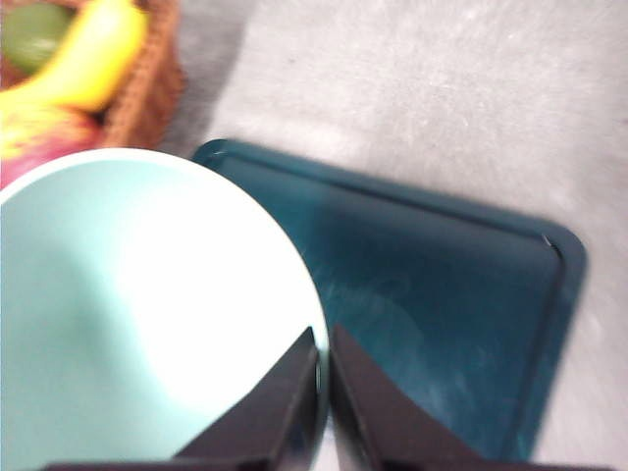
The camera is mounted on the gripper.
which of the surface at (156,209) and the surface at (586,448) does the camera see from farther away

the surface at (586,448)

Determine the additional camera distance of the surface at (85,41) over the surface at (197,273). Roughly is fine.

12 cm

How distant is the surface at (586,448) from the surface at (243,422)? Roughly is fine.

23 cm

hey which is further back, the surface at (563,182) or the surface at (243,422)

the surface at (563,182)

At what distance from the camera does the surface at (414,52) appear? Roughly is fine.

31 cm

